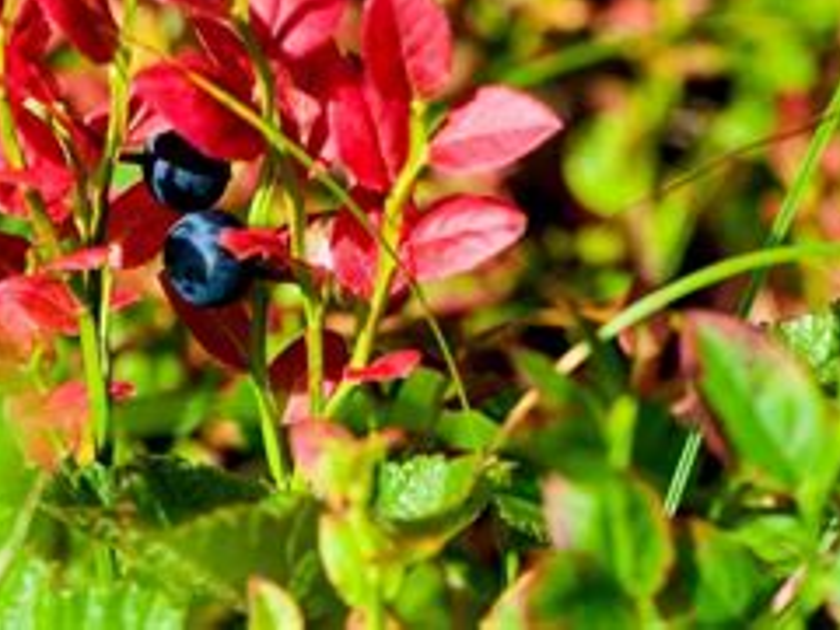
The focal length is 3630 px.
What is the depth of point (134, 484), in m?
0.309
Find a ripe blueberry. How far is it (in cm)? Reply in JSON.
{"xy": [204, 260], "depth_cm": 31.5}
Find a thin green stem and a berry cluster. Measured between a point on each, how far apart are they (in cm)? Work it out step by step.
Thin green stem: at (806, 169), depth: about 33.5 cm
Berry cluster: at (197, 222), depth: about 31.6 cm
Difference across the image: about 5.7 cm
Depth difference = 33.5 - 31.6 = 1.9 cm
Distance = sqrt(difference across the image^2 + depth difference^2) = sqrt(5.7^2 + 1.9^2) = 6.0 cm
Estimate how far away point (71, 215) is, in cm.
33.2
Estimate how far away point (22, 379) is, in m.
0.340
